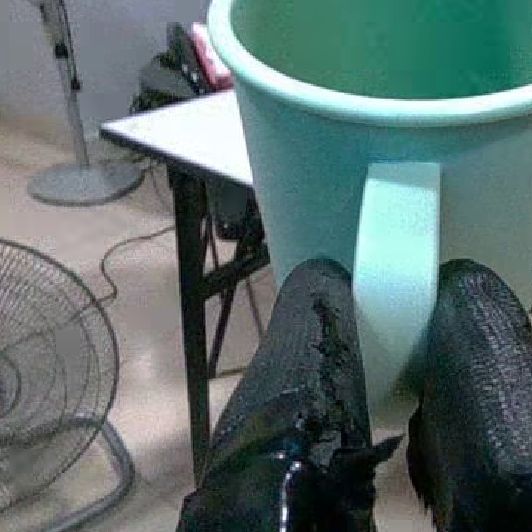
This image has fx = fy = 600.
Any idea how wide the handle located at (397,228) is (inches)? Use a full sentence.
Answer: The width across the handle located at (397,228) works out to 0.4 inches.
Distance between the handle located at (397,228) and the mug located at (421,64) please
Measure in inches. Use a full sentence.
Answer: Taking depth into account, the handle located at (397,228) and the mug located at (421,64) are 3.3 inches apart.
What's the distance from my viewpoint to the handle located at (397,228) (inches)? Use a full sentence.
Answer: The z-distance from the camera to the handle located at (397,228) is 3.3 inches.
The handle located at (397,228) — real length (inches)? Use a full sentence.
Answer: A ruler laid along the handle located at (397,228) would read about 1.4 inches.
